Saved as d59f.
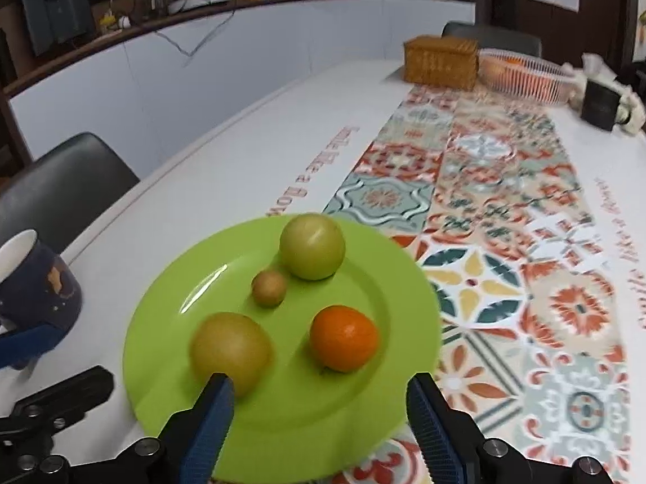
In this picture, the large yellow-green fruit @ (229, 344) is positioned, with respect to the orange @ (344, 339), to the left.
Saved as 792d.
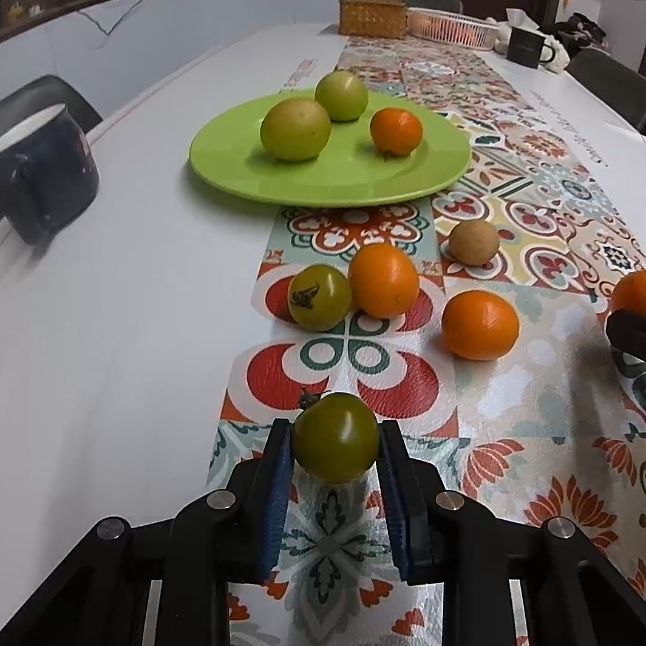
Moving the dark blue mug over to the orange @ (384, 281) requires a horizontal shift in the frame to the right.
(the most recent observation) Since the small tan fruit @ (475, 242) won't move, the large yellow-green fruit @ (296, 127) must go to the right in the image to meet it.
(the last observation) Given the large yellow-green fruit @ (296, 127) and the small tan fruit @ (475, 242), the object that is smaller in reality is the small tan fruit.
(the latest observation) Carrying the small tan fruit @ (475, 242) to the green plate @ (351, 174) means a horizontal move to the left in the frame.
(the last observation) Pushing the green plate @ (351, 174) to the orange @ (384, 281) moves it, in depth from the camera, closer
